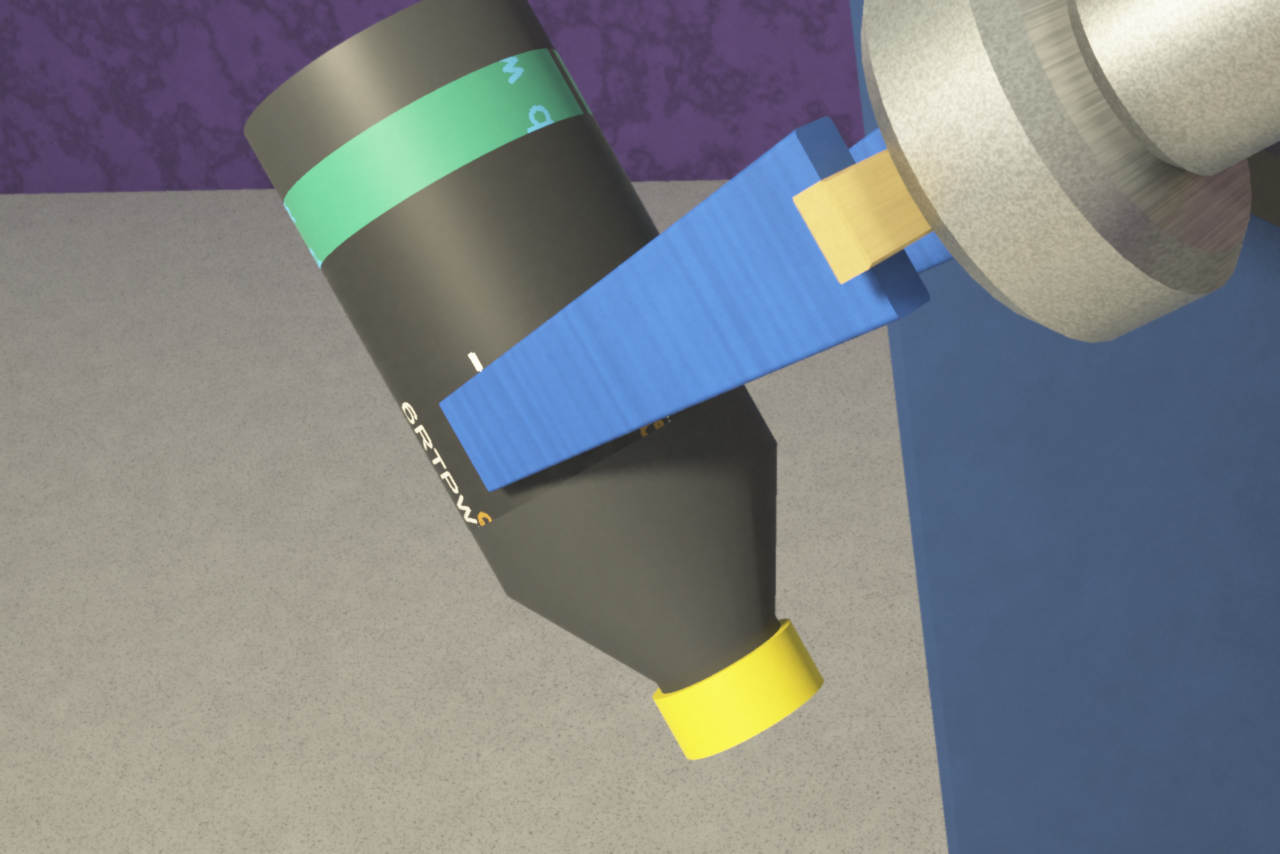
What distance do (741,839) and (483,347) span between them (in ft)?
5.123

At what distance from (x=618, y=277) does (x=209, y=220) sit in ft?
12.090

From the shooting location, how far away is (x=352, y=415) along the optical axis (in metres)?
2.878

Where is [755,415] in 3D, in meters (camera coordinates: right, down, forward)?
(0.021, -0.002, 0.353)

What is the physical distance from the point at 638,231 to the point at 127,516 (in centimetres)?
246.0

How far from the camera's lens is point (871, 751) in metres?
1.925

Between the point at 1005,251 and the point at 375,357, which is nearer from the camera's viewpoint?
the point at 1005,251

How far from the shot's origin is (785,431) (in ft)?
8.515

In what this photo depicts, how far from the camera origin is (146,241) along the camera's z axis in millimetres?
3803

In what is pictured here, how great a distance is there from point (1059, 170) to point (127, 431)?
9.301 ft

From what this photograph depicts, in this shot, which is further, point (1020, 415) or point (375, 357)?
point (1020, 415)

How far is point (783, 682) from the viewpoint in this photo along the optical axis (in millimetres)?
350

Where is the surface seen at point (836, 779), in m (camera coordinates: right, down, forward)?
(0.195, 0.349, 1.894)

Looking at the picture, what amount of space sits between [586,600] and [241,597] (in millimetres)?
2151

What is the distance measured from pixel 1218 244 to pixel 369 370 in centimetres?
279.3

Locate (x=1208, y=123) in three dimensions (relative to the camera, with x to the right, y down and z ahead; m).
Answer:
(0.079, -0.042, 0.265)

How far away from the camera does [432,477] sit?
2.646m

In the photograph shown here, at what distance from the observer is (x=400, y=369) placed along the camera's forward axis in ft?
1.130

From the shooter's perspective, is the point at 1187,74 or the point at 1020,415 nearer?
the point at 1187,74

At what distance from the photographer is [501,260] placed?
332 millimetres

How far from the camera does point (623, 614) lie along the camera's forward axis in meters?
0.343

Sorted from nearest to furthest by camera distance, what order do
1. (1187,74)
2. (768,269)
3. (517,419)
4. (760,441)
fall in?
(1187,74)
(768,269)
(517,419)
(760,441)

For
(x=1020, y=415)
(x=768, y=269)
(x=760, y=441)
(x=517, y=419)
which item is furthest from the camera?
(x=1020, y=415)
